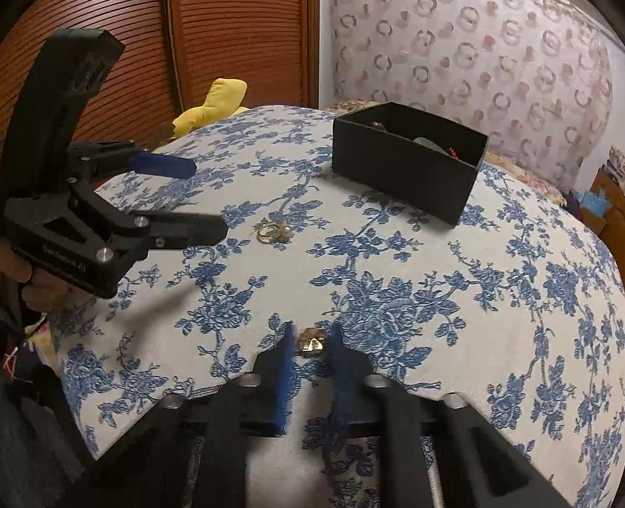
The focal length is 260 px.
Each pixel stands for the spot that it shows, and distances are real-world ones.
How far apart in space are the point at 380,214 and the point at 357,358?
13.2cm

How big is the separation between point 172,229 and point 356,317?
10.6cm

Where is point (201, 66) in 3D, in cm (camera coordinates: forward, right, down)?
(66.4, -38.8, -67.2)

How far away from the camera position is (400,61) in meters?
1.500

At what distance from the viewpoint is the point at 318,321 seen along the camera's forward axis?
135 mm

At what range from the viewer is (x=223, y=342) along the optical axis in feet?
0.414

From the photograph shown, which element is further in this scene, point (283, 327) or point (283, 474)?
point (283, 327)

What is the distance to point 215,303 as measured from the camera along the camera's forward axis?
14.3 centimetres

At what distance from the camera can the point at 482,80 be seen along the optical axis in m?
1.219

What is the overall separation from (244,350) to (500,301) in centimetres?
16.7

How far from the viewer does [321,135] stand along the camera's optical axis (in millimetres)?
318

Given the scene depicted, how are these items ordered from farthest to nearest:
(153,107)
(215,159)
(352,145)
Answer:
(153,107)
(215,159)
(352,145)

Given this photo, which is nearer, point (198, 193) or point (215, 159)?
point (198, 193)

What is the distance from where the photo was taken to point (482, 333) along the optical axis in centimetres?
12.5

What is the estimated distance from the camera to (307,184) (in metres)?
0.229

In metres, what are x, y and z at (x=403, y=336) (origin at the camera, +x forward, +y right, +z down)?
(0.128, 0.050, 0.044)

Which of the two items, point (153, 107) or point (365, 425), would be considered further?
point (153, 107)

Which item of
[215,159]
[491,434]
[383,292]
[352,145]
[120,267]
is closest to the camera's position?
[491,434]

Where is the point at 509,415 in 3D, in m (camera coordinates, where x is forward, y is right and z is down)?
(0.087, 0.109, 0.086)

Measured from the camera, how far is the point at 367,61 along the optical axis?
164.4 cm

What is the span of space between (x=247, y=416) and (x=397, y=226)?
16.7cm

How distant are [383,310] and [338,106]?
1.381 m

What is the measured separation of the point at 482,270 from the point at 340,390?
0.146 meters
